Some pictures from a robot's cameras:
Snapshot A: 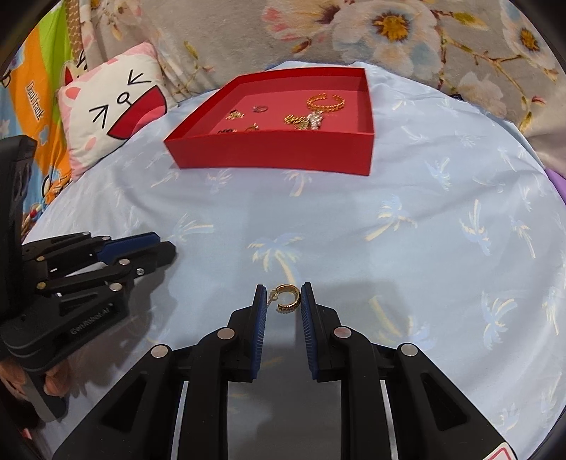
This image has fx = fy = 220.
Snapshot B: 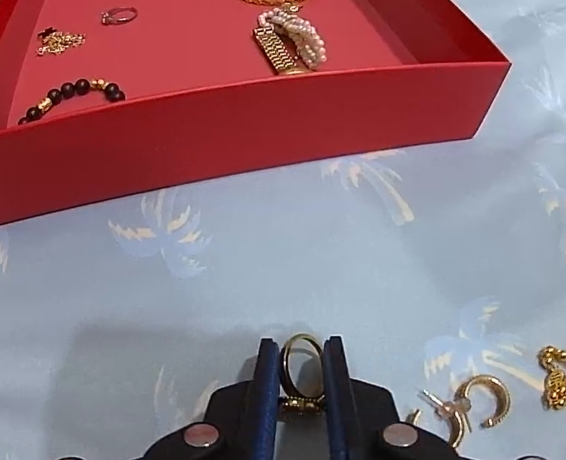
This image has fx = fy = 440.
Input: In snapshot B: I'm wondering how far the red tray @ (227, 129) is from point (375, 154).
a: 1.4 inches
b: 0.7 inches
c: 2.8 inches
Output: c
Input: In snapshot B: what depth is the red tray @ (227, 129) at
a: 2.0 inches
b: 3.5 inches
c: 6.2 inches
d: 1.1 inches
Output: c
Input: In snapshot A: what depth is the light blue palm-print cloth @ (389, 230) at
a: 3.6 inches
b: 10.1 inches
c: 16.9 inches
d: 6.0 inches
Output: d
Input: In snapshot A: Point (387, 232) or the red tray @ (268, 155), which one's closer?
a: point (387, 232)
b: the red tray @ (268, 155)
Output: a
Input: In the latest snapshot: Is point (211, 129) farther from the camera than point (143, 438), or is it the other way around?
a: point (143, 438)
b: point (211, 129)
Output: b
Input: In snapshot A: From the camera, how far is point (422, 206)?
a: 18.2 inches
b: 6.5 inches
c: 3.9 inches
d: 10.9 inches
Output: b
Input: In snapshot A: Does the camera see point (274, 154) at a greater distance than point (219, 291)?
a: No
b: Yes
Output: b
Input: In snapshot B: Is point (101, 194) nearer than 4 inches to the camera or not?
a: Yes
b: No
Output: b
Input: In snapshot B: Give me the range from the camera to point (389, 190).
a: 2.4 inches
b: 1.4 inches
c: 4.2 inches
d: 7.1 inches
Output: d
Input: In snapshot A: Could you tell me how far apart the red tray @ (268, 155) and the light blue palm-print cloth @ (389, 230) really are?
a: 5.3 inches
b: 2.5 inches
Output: a
